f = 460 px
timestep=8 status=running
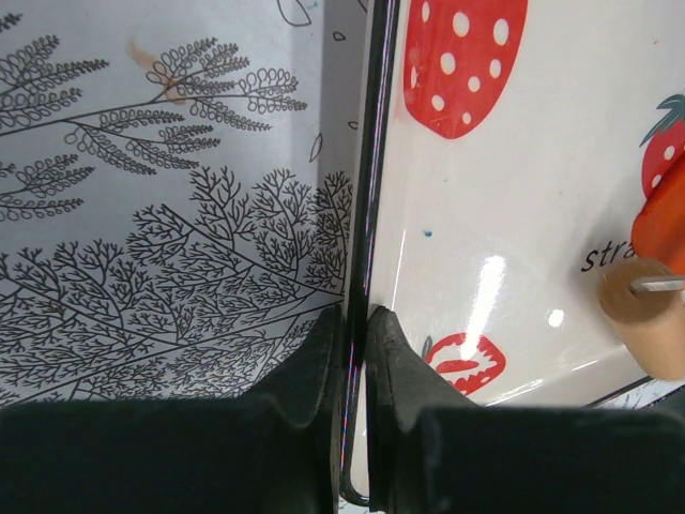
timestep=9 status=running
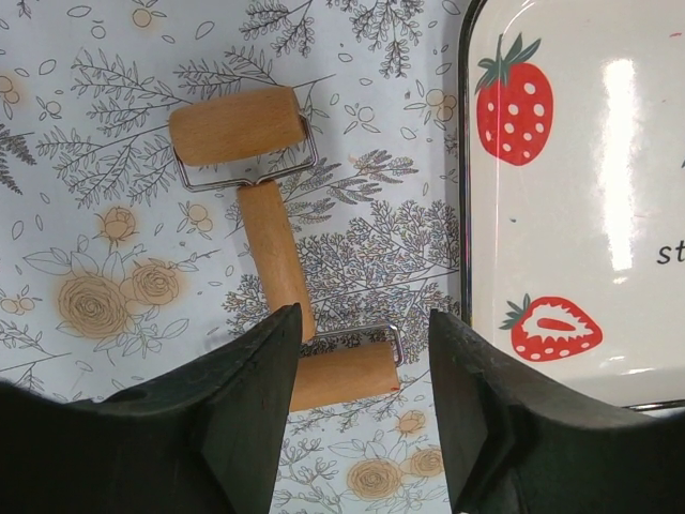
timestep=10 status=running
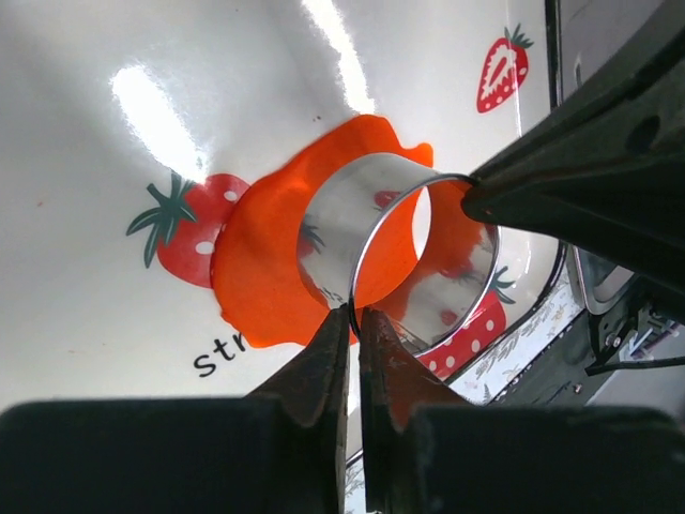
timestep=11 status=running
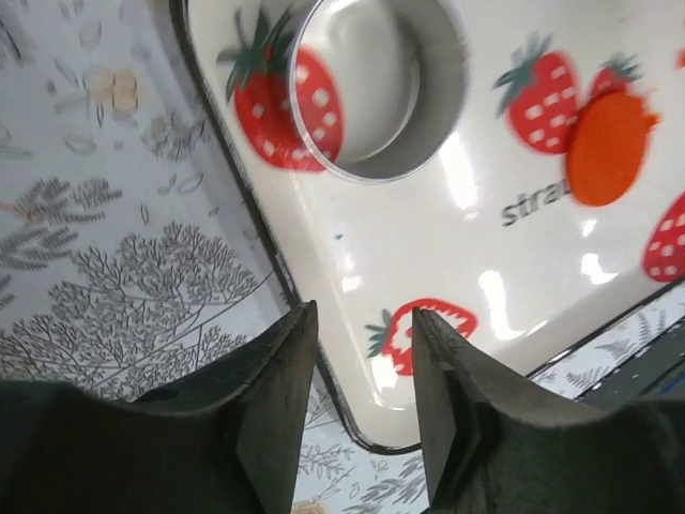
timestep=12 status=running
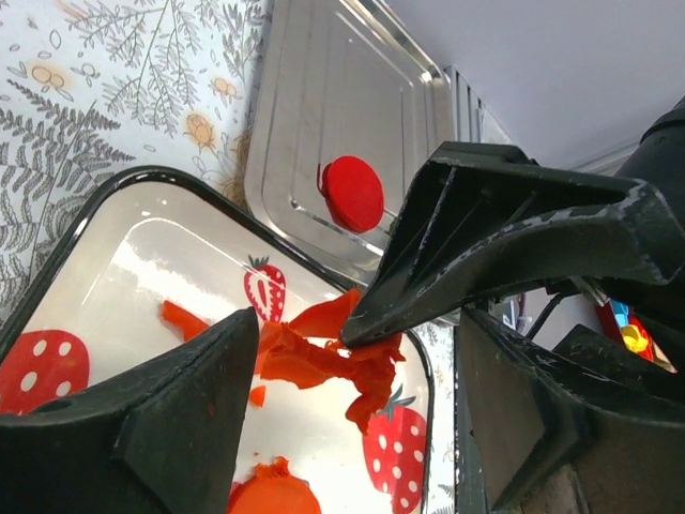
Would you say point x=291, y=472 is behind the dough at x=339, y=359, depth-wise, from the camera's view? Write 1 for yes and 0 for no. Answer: 1
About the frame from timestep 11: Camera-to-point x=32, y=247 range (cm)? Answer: 17.0 centimetres
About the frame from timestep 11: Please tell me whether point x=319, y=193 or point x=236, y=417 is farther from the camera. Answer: Point x=319, y=193
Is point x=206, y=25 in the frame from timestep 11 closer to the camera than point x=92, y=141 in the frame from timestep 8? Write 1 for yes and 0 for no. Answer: 0
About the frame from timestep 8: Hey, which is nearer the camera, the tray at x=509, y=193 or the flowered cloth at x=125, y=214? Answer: The flowered cloth
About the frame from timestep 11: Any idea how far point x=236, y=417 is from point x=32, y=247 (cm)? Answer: 14.4 centimetres
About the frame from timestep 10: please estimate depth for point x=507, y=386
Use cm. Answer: 35.4 centimetres
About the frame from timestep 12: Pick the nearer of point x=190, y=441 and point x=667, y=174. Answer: Point x=190, y=441
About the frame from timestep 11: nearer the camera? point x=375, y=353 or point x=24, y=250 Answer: Point x=24, y=250
